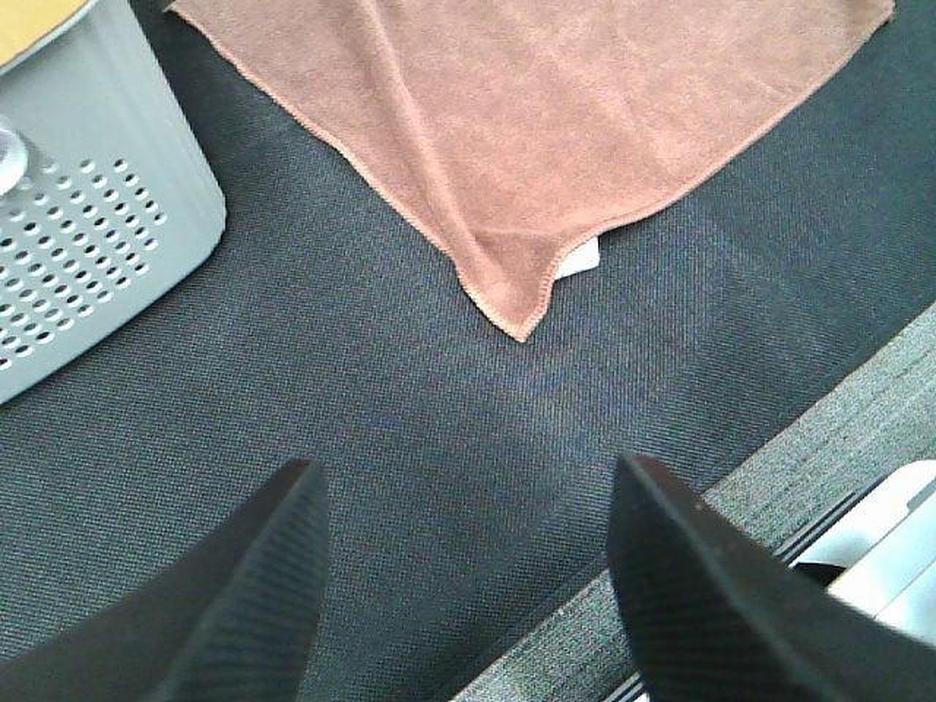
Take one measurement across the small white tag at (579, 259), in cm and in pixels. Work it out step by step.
Physical span ~ 2.6 cm
Endpoints: (557, 271), (599, 250)
Apparent span = sqrt((599 - 557)**2 + (271 - 250)**2) = 47 px
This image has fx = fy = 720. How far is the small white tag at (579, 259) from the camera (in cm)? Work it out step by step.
Depth = focal length * physical span / apparent span = 720 * 2.6 / 47 = 39.8 cm
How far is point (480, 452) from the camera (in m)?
0.341
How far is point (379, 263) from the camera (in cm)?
38.4
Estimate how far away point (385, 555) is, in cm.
32.2
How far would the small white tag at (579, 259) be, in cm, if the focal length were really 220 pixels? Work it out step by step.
Depth = focal length * physical span / apparent span = 220 * 2.6 / 47 = 12.2 cm
